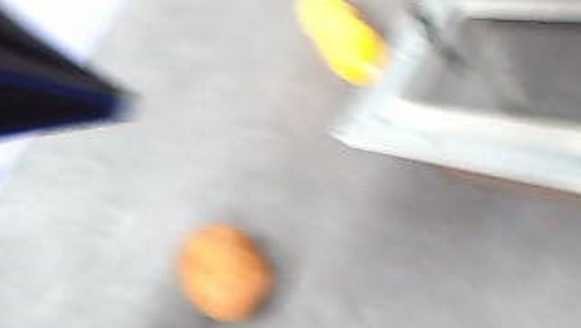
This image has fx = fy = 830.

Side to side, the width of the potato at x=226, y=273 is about 7.7 centimeters.
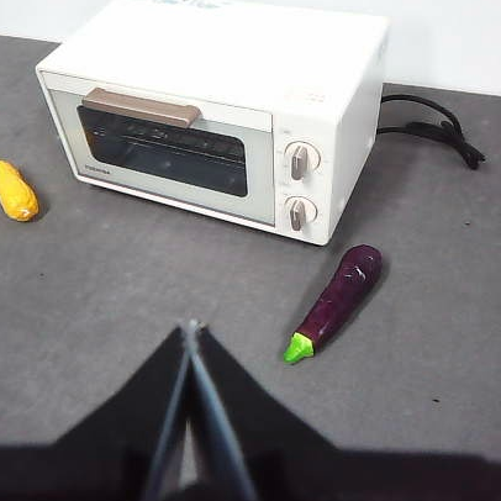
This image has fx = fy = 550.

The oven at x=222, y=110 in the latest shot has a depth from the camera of 56.6 centimeters.
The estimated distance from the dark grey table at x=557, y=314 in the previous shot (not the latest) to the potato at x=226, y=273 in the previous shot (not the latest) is 23.9 centimeters.
